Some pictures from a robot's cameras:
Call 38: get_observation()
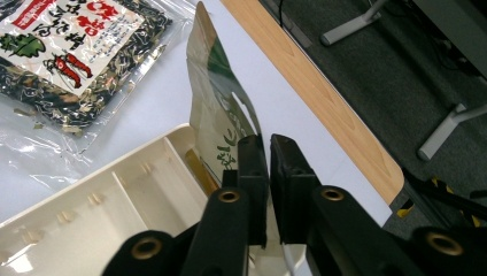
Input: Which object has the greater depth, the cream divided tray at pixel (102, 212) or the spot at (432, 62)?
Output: It would be the spot at (432, 62).
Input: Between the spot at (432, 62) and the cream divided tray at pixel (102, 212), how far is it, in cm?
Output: Approximately 193.9 centimeters.
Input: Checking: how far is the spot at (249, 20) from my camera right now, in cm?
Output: 36.3 centimeters or so.
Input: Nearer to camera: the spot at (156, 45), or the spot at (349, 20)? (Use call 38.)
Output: Looks like the spot at (156, 45).
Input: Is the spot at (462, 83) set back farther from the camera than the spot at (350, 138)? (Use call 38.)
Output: Yes
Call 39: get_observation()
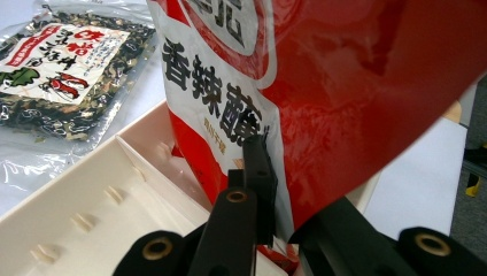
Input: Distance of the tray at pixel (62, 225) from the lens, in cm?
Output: Close to 15.7 centimeters.
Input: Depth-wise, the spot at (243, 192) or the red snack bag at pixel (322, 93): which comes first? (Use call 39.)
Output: I'd say the red snack bag at pixel (322, 93).
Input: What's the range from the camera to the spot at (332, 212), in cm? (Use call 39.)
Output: Around 6.4 centimeters.
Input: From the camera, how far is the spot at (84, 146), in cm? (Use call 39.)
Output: Depth: 20.5 centimeters.
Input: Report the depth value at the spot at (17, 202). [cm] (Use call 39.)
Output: Looks like 18.5 centimeters.
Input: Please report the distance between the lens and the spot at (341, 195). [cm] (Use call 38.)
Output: It's about 7.1 centimeters away.
